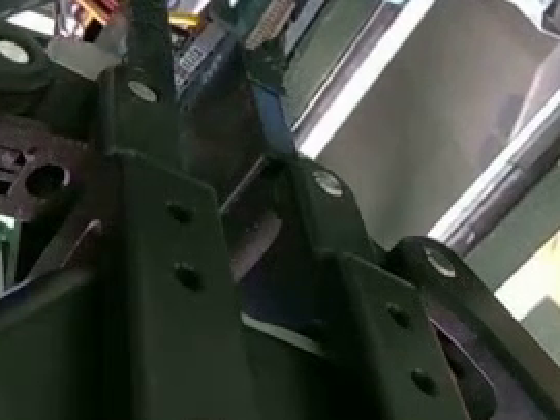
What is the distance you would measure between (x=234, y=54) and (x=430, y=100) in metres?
0.131

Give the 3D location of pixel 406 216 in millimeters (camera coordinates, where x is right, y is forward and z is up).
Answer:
(38, 267, -1)

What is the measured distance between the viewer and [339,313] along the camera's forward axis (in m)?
0.100

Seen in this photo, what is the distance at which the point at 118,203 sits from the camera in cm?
8.9

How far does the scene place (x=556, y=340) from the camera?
2.028 feet

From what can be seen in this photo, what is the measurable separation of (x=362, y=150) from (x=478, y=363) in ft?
0.590

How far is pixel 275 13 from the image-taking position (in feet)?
0.596

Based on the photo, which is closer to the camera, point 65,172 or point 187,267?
point 187,267

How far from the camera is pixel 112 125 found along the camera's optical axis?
0.102m

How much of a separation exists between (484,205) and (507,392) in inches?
4.38

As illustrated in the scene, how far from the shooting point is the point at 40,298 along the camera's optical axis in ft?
0.262

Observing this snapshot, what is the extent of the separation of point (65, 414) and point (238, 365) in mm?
16

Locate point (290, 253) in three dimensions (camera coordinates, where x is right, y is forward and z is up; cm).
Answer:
(0.1, 11.5, -0.6)

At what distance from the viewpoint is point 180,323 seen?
0.077 meters

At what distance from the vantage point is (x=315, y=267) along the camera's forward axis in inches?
4.26

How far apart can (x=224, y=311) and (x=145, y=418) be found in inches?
0.72

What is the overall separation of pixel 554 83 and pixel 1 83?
15.0 cm

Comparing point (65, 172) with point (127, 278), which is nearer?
point (127, 278)

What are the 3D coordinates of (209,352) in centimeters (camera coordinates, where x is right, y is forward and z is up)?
(-0.7, 7.6, -1.3)

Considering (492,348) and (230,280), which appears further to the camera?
(492,348)

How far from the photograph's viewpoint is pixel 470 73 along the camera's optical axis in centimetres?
25.3
